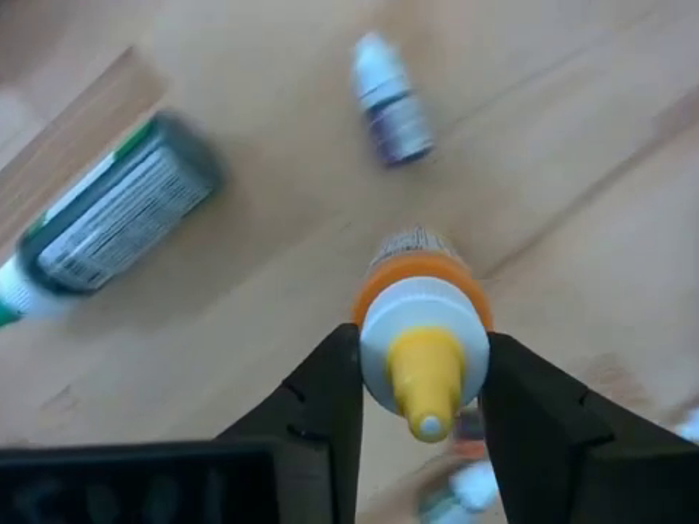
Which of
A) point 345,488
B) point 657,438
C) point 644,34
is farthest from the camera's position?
point 644,34

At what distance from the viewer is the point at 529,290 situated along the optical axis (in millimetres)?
193

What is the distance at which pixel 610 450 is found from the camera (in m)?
0.056

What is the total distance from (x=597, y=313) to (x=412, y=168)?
0.325ft

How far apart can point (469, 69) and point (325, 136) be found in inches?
2.44

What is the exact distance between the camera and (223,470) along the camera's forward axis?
0.036 metres

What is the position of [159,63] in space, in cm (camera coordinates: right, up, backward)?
(-7.5, 7.9, -19.4)

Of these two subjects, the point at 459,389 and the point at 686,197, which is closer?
the point at 459,389

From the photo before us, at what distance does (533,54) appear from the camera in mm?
177

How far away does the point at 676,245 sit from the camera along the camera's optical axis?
0.600 ft

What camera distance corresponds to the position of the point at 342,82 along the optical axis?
0.613 ft

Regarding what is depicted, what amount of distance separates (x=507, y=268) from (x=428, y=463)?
9.6cm

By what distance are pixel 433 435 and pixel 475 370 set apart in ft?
0.069

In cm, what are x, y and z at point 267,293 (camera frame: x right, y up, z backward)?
(-3.5, -1.4, -20.6)

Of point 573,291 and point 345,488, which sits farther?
point 573,291

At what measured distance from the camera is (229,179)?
0.199 meters

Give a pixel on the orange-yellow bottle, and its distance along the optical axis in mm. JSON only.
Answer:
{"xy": [417, 329], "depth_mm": 92}

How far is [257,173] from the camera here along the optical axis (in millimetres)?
198
